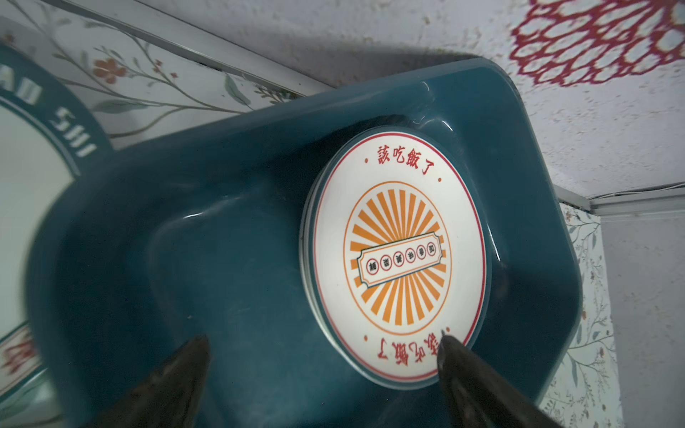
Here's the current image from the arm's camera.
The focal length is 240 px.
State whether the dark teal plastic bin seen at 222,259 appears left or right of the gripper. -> Left.
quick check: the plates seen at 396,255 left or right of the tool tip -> Right.
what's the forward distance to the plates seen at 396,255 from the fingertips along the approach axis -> 9.3 cm.
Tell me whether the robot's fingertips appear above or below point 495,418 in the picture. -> Above.
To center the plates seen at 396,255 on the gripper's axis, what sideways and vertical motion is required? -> 6.1 cm right, 2.7 cm down.
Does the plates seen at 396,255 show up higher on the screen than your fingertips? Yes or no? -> Yes.
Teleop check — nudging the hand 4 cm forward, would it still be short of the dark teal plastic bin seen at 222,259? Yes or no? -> Yes.
